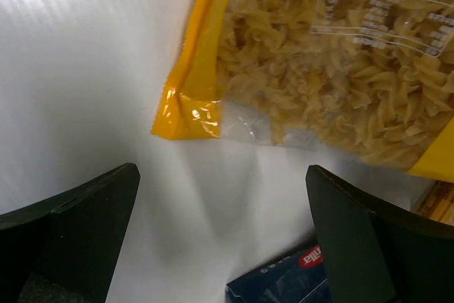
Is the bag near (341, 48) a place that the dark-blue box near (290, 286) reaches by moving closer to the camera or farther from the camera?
closer
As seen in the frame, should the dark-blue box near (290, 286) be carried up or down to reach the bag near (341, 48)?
up
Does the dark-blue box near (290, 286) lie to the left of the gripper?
No.
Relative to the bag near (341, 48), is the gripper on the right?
No.
